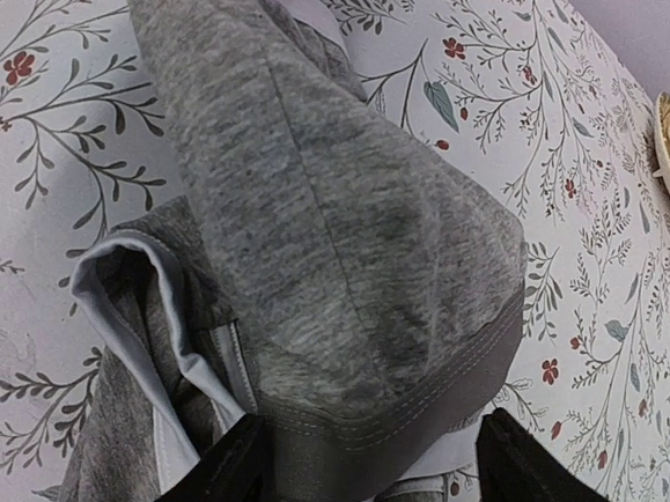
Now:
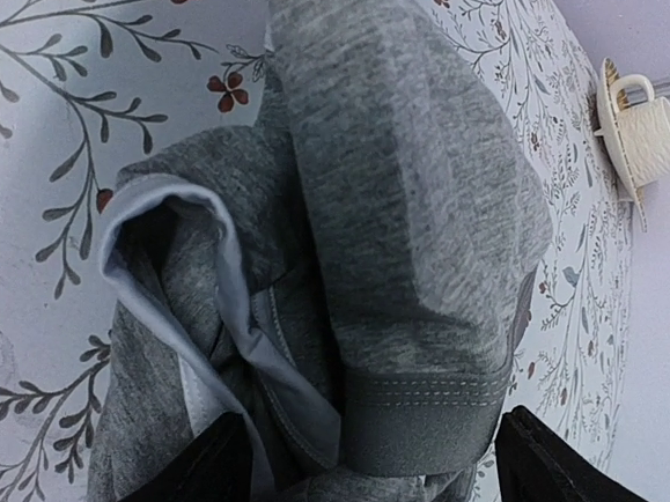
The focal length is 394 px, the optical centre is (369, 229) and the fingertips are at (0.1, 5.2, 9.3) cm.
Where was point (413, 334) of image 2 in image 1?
[290, 368]
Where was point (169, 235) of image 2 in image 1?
[148, 277]
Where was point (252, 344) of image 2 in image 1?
[187, 364]
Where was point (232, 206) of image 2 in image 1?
[196, 256]
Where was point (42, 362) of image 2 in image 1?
[55, 361]
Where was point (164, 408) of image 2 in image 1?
[133, 414]
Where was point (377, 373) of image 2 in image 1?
[269, 396]
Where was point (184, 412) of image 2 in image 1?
[150, 422]
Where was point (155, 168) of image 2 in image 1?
[137, 225]
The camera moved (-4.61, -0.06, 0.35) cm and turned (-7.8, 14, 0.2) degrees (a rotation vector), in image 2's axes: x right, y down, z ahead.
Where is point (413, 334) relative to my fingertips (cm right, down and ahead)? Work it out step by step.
Same point in image 1: (290, 368)
Lens distortion: small
Without the rotation = (290, 368) rotated by (7.8, -14, -0.2) degrees = (188, 319)
Shift in x = 188 − 413 = -225 px
Pixels from centre = 188 − 369 = -181 px
Depth = (focal length × move right − pixels from centre × move ahead) / shift = (394 × (-4.61) − (-181) × 0.35) / (-225) = (-1816.34 − (-63.35)) / (-225) = -1752.99 / (-225) = 7.8 cm
Right of the camera = (x − centre x) × depth / focal length = (413 − 369) × 7.8 / 394 = 0.9 cm
Down from the camera = (y − centre y) × depth / focal length = (334 − 229) × 7.8 / 394 = 2.1 cm
From the fingertips = (right, down, depth) − fingertips = (0.9, 2.1, 7.8) − (0.1, 5.2, 9.3) = (0.8, -3.1, -1.5) cm
Is that point where the fingertips would close? no
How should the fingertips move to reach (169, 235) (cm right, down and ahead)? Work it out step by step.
Same point in image 1: (148, 277)
Lens distortion: too large to triangulate
Depth ≈ 8.8 cm
Right of the camera ≈ -4.9 cm
Down from the camera ≈ 0.1 cm
From the fingertips = (right, down, depth) − fingertips = (-4.9, 0.1, 8.8) − (0.1, 5.2, 9.3) = (-5.0, -5.1, -0.5) cm
Is that point where the fingertips would close? no
